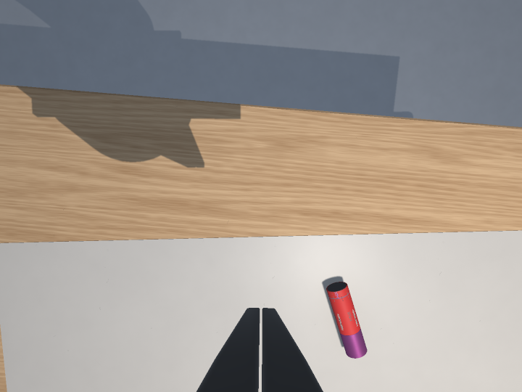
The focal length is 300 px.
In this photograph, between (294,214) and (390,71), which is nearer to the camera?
(294,214)

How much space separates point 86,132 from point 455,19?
1.358m

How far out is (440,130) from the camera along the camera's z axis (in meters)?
0.294

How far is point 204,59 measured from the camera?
1.143 metres

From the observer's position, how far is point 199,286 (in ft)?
1.008

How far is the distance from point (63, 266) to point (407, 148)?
0.362 m

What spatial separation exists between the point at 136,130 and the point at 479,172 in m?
0.338

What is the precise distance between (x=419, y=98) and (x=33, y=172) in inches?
48.72

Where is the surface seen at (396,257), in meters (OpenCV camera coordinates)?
(0.136, 0.062, 0.304)

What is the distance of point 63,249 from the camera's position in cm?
30.5

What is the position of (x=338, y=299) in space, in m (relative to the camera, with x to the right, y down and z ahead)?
(0.074, 0.098, 0.287)

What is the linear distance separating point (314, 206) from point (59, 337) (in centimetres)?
29.5

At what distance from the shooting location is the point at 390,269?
305mm

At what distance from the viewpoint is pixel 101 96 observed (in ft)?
0.959

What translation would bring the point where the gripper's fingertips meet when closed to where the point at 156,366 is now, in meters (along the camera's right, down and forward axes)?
(-0.109, 0.125, 0.179)

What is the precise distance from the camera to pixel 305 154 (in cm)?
29.6

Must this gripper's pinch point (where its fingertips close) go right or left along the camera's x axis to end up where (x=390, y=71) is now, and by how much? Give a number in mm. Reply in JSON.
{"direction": "right", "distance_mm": 492}

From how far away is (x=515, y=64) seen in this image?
44.87 inches

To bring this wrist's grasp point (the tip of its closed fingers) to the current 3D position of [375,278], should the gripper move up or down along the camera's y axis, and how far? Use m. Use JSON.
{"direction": "down", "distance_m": 0.031}

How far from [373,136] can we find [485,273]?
179 millimetres

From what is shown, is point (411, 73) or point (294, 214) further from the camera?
point (411, 73)

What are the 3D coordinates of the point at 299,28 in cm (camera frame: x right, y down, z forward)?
(14.2, -62.5, 113.2)

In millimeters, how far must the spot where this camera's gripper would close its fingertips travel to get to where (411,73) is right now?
1268

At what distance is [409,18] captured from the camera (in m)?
1.127
